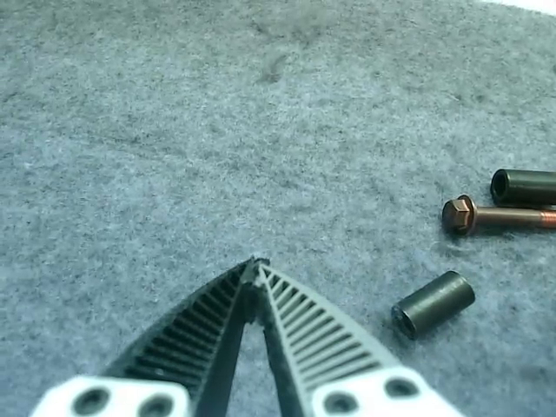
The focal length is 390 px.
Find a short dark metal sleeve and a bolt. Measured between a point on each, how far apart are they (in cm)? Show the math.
Short dark metal sleeve: pixel (448, 294), depth ≈ 17.8 cm
Bolt: pixel (462, 216), depth ≈ 19.6 cm
Gap in the image plane ≈ 3.8 cm
Depth gap = 19.6 − 17.8 = 1.8 cm
Distance = √(gap in the image plane² + depth gap²) = √(3.8² + 1.8²) = 4.2 cm
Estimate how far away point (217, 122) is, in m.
0.239
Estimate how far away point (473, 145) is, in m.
0.231
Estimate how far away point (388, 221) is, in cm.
21.0
